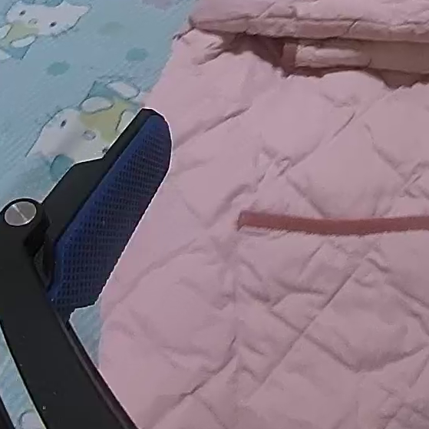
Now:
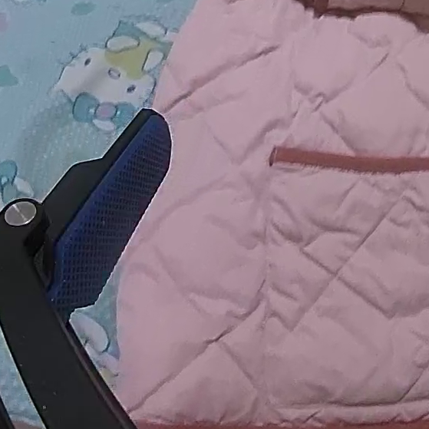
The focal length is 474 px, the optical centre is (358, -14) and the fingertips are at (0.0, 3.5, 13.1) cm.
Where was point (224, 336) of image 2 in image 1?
[199, 389]
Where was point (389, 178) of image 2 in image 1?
[353, 240]
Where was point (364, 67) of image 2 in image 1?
[331, 128]
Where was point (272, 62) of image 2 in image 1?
[240, 125]
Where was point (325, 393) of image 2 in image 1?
out of view
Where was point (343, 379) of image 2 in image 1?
out of view
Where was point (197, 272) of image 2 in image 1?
[171, 330]
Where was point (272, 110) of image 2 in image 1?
[240, 175]
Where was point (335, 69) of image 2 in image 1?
[302, 131]
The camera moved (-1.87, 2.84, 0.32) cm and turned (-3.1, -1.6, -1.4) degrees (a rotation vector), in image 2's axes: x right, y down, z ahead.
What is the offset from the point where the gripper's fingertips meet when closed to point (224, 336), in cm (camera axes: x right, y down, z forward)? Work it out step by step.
Same point in image 1: (199, 389)
Lens distortion: too large to triangulate
Estimated depth ≈ 19.4 cm
Right of the camera ≈ -7.2 cm
Down from the camera ≈ 18.7 cm
From the fingertips = (right, down, depth) - fingertips = (-7.2, 18.7, 19.4) - (0.0, 3.5, 13.1) = (-7.2, 15.2, 6.3) cm
Would the fingertips close on that exact spot? no
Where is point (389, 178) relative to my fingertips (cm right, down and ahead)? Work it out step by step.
Same point in image 1: (353, 240)
Lens distortion: too large to triangulate
Estimated depth ≈ 28.3 cm
Right of the camera ≈ 1.9 cm
Down from the camera ≈ 12.2 cm
From the fingertips = (right, down, depth) - fingertips = (1.9, 12.2, 28.3) - (0.0, 3.5, 13.1) = (1.9, 8.7, 15.2) cm
Would the fingertips close on that exact spot? no
